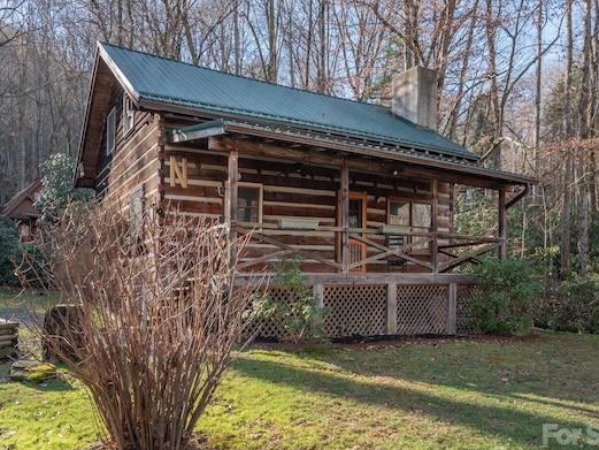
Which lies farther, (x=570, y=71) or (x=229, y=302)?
(x=570, y=71)

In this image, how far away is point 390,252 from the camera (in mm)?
9930

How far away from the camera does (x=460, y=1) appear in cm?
1907

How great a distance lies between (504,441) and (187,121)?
8222mm

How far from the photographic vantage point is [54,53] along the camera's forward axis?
1165 inches

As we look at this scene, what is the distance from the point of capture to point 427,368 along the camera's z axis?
732cm

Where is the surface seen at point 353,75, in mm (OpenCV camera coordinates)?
(2500, -6926, 22210)

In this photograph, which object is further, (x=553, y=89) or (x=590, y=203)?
(x=553, y=89)

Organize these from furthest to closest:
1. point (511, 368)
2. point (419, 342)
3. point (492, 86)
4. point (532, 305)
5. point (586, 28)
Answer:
point (492, 86), point (586, 28), point (532, 305), point (419, 342), point (511, 368)

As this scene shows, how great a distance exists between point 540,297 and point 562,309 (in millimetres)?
613

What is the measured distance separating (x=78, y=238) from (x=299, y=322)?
5057 mm

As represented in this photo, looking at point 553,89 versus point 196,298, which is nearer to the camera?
point 196,298

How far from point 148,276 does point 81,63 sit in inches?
1134

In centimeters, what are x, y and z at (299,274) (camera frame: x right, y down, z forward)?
(0, 86, 845)

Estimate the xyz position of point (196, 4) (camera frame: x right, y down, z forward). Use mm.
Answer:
(-5023, -10713, 23096)

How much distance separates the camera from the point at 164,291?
11.8 feet

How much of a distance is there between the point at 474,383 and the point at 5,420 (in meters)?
5.57

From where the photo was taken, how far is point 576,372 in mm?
7519

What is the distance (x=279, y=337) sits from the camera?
27.6 ft

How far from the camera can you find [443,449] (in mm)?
4336

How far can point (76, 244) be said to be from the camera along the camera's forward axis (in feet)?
12.5

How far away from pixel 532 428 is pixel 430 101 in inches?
498

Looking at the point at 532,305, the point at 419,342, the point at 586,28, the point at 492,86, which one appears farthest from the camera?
the point at 492,86
